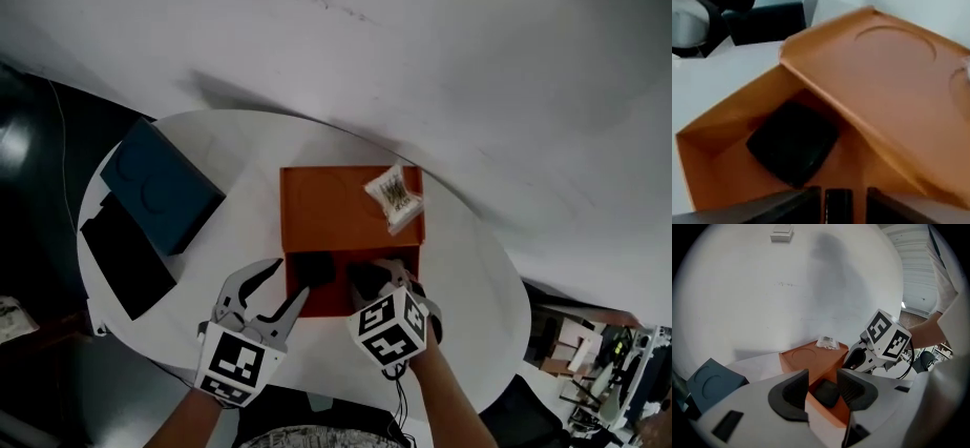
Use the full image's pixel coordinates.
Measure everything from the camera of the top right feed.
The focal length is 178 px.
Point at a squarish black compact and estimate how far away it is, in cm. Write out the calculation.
Position in the image: (794, 140)
Edge pixels: (768, 171), (818, 113)
Apparent size = sqrt((818 - 768)**2 + (171 - 113)**2) = 77 px
Actual size ~ 6.8 cm
Distance = focal length * actual size / apparent size = 178 * 6.8 / 77 = 15.7 cm
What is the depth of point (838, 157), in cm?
16.0
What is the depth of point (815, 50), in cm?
16.6
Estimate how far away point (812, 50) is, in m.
0.17
